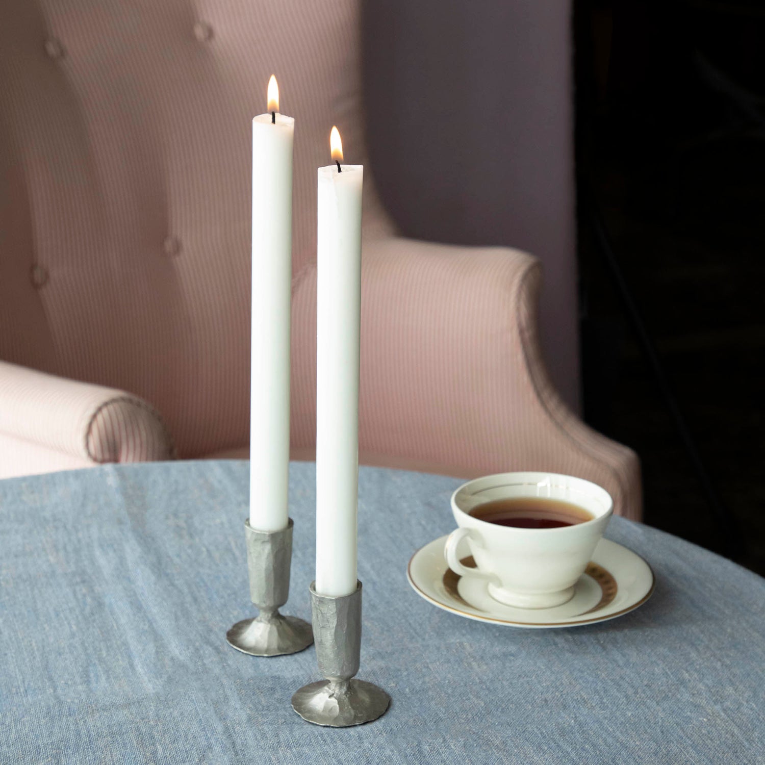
- teleop here, will the white teacup at column 527, row 549 fit between the pads at 200 mm open? (yes/no)
- yes
- distance from the metal taper candle holder at column 338, row 667 to the white saucer at column 586, row 605? A rough figure will do.
- A straight line from the metal taper candle holder at column 338, row 667 to the white saucer at column 586, row 605 would be 205 mm long.
- What is the longest measurement of the lit candle at column 339, row 376? A rough figure will do.
- Taking its longest dimension, the lit candle at column 339, row 376 measures about 236 mm.
- For a 50 mm opening, is the lit candle at column 339, row 376 narrow enough? (yes/no)
- yes
- Roughly how long would you say the metal taper candle holder at column 338, row 667 is? A rough figure will do.
- Judging from the image, the metal taper candle holder at column 338, row 667 is about 72 mm long.
- Report the longest visible dimension of the white saucer at column 586, row 605. A rough figure will do.
- The span of the white saucer at column 586, row 605 along its longest direction is 154 mm.
- I'd like the real length of the teacup foot at column 530, row 598, please. A rough figure will do.
- The true length of the teacup foot at column 530, row 598, not its pixel size, is 51 mm.
- From the camera, how far is the white teacup at column 527, row 549? A rough figure will do.
- The distance from the camera to the white teacup at column 527, row 549 comes out to 996 mm.
